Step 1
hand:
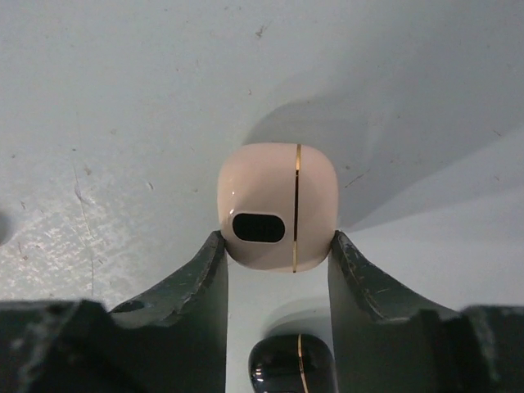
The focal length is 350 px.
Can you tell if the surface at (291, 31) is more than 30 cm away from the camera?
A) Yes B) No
B) No
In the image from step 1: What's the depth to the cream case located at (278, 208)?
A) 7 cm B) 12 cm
B) 12 cm
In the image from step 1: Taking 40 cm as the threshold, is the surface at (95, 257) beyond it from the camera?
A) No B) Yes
A) No
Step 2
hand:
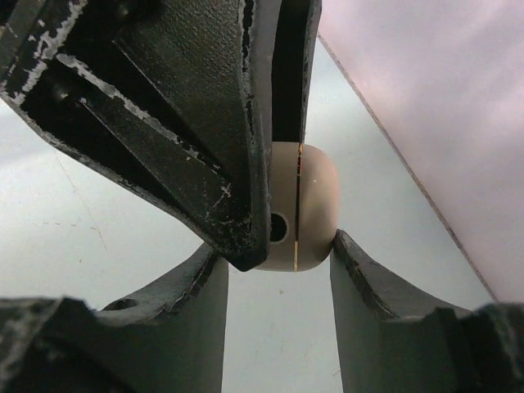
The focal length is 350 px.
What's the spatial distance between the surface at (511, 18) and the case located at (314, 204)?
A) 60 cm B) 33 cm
B) 33 cm
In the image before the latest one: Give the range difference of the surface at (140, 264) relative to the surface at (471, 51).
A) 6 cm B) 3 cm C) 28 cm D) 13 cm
A) 6 cm
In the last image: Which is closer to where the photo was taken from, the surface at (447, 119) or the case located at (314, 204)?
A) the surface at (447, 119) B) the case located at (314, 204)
B) the case located at (314, 204)
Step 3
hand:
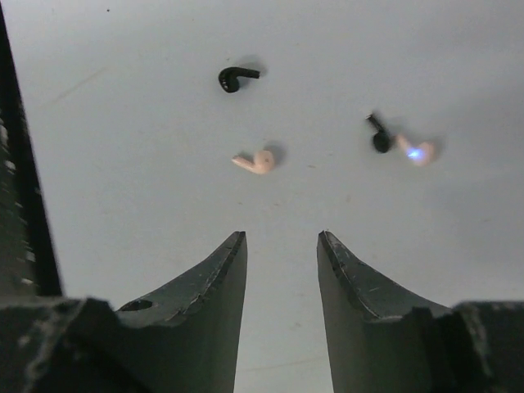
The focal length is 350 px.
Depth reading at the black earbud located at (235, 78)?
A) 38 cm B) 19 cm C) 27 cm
C) 27 cm
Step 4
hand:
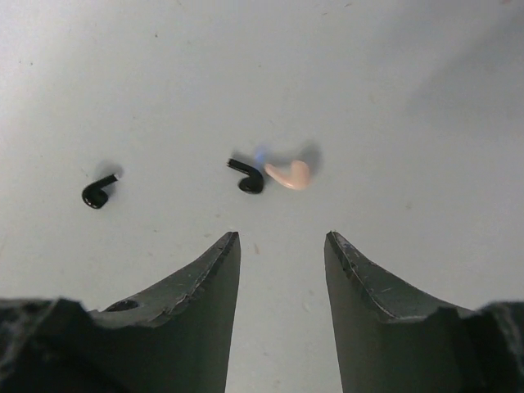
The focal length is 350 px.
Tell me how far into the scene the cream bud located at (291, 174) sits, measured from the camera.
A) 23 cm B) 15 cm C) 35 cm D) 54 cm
A) 23 cm
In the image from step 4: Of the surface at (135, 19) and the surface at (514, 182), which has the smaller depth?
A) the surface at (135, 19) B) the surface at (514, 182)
B) the surface at (514, 182)
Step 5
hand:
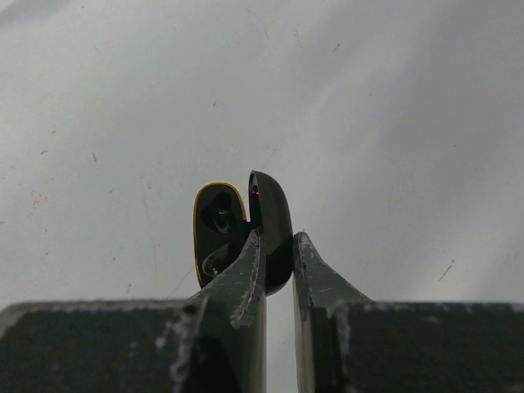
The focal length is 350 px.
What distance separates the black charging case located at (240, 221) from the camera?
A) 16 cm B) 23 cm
A) 16 cm
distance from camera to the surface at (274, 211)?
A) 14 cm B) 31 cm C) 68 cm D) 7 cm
A) 14 cm
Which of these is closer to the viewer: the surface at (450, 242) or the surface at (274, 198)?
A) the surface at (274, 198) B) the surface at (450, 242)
A) the surface at (274, 198)
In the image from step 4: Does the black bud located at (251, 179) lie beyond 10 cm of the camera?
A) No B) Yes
B) Yes
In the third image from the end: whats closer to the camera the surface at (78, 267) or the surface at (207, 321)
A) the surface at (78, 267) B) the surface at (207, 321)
B) the surface at (207, 321)
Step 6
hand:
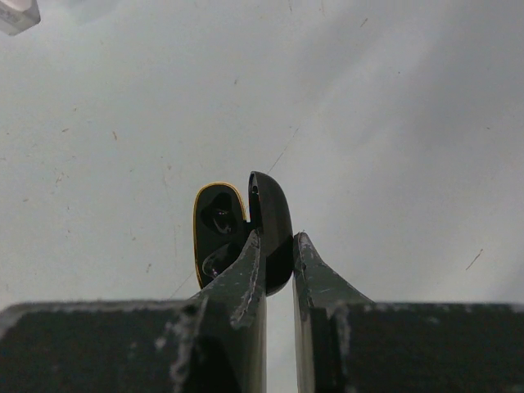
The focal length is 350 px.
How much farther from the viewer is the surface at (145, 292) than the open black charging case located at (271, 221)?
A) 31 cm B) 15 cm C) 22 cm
B) 15 cm
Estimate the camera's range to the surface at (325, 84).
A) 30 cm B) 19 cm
A) 30 cm
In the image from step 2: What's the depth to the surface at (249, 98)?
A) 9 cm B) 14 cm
A) 9 cm
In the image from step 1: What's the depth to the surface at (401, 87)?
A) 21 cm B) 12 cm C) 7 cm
B) 12 cm
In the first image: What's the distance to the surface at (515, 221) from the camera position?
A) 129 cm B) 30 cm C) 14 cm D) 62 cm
C) 14 cm
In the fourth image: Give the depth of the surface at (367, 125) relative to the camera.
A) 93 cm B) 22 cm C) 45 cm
B) 22 cm
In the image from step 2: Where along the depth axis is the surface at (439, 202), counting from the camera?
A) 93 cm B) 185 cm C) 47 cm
C) 47 cm
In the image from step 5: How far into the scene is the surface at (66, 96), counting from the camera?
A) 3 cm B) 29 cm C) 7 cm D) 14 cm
B) 29 cm
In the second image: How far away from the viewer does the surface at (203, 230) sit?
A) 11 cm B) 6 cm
A) 11 cm
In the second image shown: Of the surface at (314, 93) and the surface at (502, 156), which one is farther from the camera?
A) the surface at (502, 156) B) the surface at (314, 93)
B) the surface at (314, 93)
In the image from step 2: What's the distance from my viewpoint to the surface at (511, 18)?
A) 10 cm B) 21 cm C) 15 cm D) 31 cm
D) 31 cm
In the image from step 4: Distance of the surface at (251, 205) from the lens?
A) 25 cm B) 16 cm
A) 25 cm
